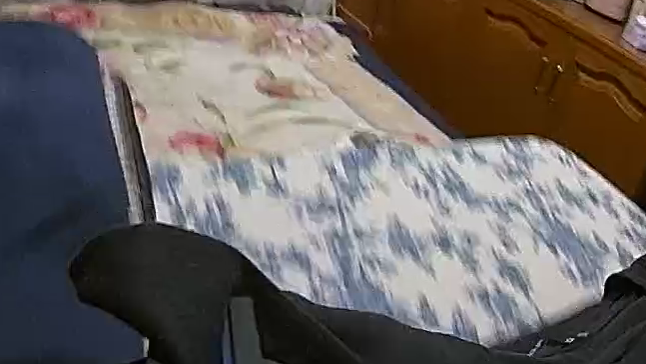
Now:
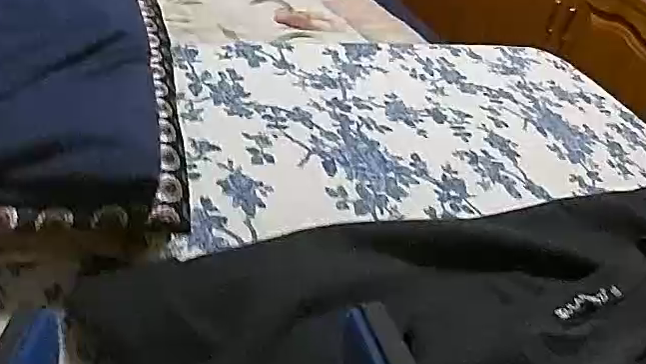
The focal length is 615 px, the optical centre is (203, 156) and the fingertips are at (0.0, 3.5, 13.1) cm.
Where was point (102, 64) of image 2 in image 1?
[74, 242]
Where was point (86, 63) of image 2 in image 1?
[56, 240]
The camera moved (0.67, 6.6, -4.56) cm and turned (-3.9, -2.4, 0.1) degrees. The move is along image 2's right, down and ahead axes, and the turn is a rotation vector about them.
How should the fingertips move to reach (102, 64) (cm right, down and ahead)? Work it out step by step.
Match in image 1: (74, 242)
Lens distortion: small
With the camera's turn undone = (74, 242) rotated by (3.9, 2.4, -0.1) degrees = (102, 199)
Disparity in y = 199 - 64 = 135 px
Pixels from centre = 199 - 156 = 43 px
Depth = (focal length * move down - pixels from centre * move ahead) / disparity = (615 * 6.6 - 43 * (-4.56)) / 135 = (4059 - (-196.08)) / 135 = 4255.08 / 135 = 31.5 cm
Right of the camera = (x - centre x) * depth / focal length = (102 - 203) * 31.5 / 615 = -5.2 cm
Down from the camera = (y - centre y) * depth / focal length = (64 - 156) * 31.5 / 615 = -4.7 cm
From the fingertips = (right, down, depth) - fingertips = (-5.2, -4.7, 31.5) - (0.0, 3.5, 13.1) = (-5.2, -8.2, 18.4) cm
Between the fingers? no
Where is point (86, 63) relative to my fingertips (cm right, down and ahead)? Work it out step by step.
Match in image 1: (56, 240)
Lens distortion: small
With the camera's turn undone = (56, 240) rotated by (3.9, 2.4, -0.1) degrees = (84, 197)
Disparity in y = 197 - 63 = 134 px
Pixels from centre = 197 - 156 = 41 px
Depth = (focal length * move down - pixels from centre * move ahead) / disparity = (615 * 6.6 - 41 * (-4.56)) / 134 = (4059 - (-186.96)) / 134 = 4245.96 / 134 = 31.7 cm
Right of the camera: about -6.2 cm
Down from the camera: about -4.9 cm
From the fingertips = (right, down, depth) - fingertips = (-6.2, -4.9, 31.7) - (0.0, 3.5, 13.1) = (-6.2, -8.4, 18.6) cm
Between the fingers? no
